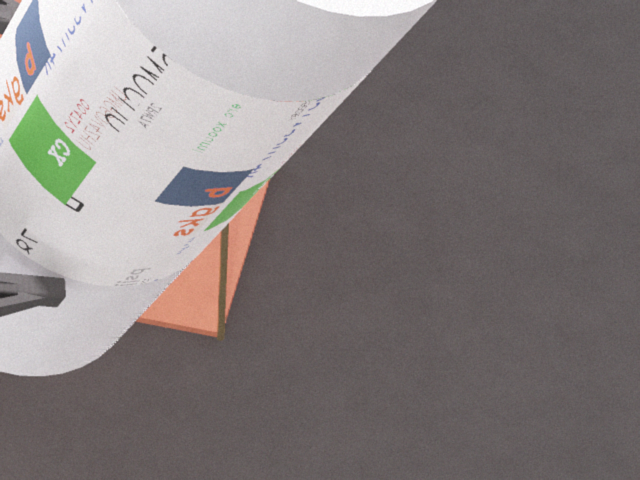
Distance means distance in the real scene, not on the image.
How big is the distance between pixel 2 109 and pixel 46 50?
0.122 ft

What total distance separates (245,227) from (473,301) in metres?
0.295

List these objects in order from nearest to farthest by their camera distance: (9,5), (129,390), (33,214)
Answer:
(33,214), (9,5), (129,390)

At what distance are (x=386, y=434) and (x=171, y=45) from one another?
139.5 cm

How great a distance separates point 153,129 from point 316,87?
0.045 m

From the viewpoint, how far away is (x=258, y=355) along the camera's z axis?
5.931 ft

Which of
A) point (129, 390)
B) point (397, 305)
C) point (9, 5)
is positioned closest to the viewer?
point (9, 5)

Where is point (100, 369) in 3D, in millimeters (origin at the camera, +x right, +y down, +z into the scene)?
(-249, 147, 1777)

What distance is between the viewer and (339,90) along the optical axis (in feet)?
1.310

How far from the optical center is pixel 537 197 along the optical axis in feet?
6.635

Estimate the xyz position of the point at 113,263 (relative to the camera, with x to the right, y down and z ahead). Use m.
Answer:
(-0.061, 0.007, 0.465)

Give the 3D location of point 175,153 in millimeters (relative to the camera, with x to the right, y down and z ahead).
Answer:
(-38, -23, 410)

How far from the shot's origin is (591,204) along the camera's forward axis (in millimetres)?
2020

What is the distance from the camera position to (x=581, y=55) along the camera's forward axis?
2231mm

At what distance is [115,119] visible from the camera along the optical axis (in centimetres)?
40.6

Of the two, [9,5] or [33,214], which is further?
[9,5]

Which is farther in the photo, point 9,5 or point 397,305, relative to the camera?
point 397,305

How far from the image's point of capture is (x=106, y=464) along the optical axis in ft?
5.538

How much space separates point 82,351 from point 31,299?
0.235ft

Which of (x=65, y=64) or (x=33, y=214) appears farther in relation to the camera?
(x=33, y=214)

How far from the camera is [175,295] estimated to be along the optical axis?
6.071ft

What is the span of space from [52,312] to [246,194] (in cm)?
8.6

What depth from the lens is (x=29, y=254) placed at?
469mm
